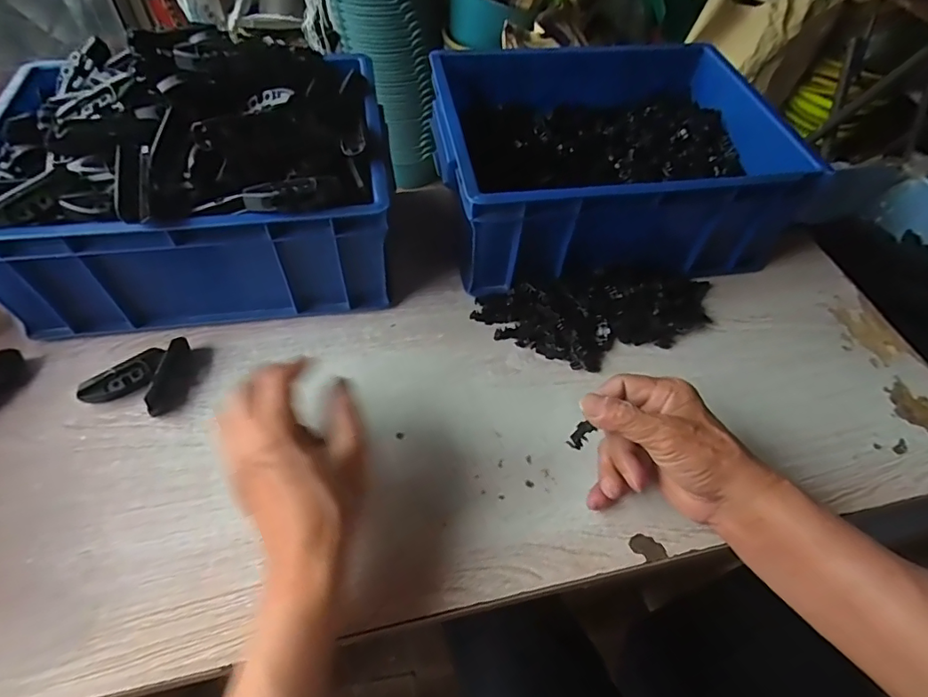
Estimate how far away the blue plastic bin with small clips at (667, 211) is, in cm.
56.1
